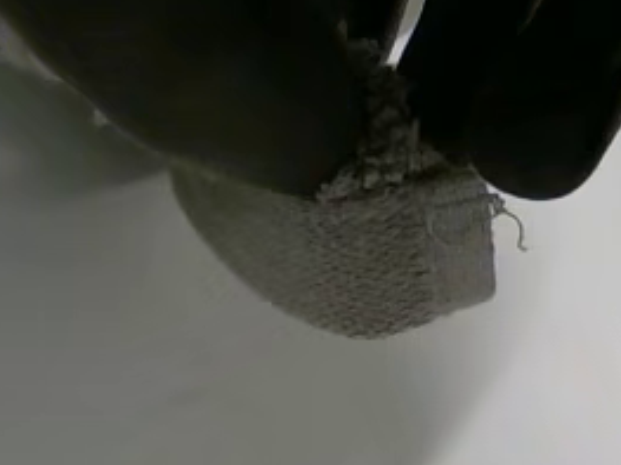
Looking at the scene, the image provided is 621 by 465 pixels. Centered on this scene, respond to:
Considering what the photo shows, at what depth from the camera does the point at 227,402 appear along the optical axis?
0.166m

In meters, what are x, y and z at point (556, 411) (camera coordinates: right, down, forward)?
(0.058, 0.043, 0.216)

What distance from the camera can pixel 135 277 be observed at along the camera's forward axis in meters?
0.171

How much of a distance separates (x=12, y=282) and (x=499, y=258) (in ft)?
0.417

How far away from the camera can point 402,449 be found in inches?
7.16

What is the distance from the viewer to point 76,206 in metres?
0.173

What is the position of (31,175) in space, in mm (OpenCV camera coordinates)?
(-49, -10, 171)

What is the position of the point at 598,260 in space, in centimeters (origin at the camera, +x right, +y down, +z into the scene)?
(8.4, 0.8, 26.6)

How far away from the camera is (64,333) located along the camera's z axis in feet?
0.510

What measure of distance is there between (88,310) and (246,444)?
0.116ft

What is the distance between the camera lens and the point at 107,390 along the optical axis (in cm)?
15.4

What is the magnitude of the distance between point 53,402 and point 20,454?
10 millimetres

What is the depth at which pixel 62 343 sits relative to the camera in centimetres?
15.5

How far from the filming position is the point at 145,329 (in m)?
0.165

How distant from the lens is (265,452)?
0.164 m

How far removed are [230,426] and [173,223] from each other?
43mm
